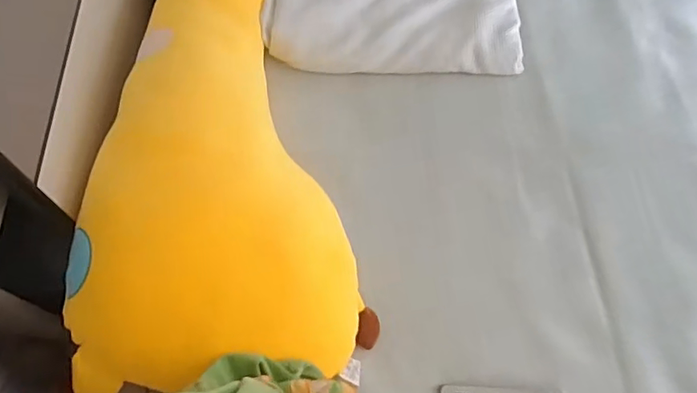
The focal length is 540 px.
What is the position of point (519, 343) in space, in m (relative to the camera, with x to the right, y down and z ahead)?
(0.245, 0.212, 0.855)

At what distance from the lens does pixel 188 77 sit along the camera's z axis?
2.661 feet

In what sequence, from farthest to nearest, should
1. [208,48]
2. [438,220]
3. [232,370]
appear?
[438,220], [208,48], [232,370]

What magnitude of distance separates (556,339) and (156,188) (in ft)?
2.052

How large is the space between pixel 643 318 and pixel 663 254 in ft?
0.372

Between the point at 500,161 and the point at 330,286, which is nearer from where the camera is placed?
the point at 330,286

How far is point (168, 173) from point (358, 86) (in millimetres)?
414

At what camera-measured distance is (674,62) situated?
1089 millimetres

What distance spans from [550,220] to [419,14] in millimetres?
438

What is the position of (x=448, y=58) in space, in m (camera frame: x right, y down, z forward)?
(0.183, -0.258, 1.011)

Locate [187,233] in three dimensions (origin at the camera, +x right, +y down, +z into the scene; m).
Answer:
(-0.213, 0.048, 0.692)

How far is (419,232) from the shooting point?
0.912 metres

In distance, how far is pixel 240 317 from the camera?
2.279 feet

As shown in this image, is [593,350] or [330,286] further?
[593,350]

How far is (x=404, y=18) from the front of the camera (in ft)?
3.349

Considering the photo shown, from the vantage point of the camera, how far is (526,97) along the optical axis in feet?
3.402

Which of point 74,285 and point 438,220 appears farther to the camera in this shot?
point 438,220

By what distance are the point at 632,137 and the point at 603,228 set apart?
0.199 meters

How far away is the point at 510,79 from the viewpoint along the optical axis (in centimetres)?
104.2

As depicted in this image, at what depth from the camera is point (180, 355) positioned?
697mm

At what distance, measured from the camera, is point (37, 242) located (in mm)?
771

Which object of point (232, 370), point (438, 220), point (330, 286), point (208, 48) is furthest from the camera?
point (438, 220)

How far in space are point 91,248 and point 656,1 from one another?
1.150 m
